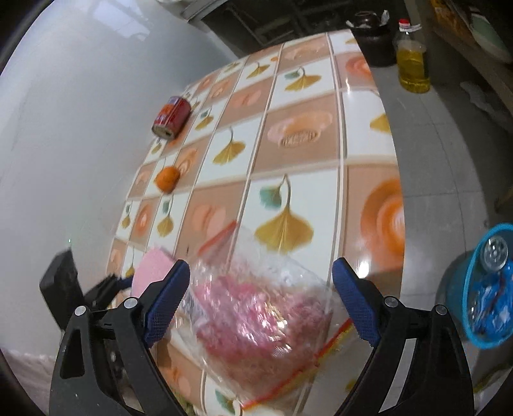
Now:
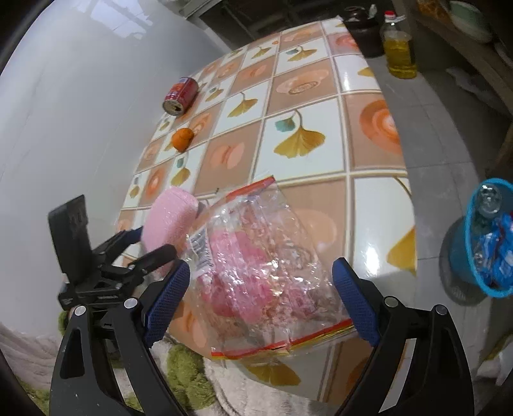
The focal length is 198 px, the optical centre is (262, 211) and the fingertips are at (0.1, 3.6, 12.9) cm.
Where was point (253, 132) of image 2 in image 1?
[235, 197]
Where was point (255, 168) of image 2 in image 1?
[233, 250]
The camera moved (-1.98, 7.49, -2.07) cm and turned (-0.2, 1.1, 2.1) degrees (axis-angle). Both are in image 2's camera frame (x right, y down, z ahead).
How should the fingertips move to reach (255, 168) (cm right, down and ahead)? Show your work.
Same point in image 1: (233, 250)
Lens distortion: small
With the camera's turn undone = (233, 250) rotated by (0.2, -1.1, -2.1) degrees = (231, 251)
Disparity in y = 251 - 168 = 83 px
Pixels from centre = 251 - 211 = 40 px
Depth = (focal length * move down - pixels from centre * move ahead) / disparity = (198 * 7.49 - 40 * (-2.07)) / 83 = (1483.02 - (-82.8)) / 83 = 1565.82 / 83 = 18.9 cm
Right of the camera = (x - centre x) * depth / focal length = (255 - 262) * 18.9 / 198 = -0.7 cm
Down from the camera = (y - centre y) * depth / focal length = (168 - 211) * 18.9 / 198 = -4.1 cm
From the fingertips = (right, down, depth) - fingertips = (-0.7, -4.1, 18.9) - (0.1, 3.6, 12.9) = (-0.8, -7.7, 6.0) cm
Between the fingers? no
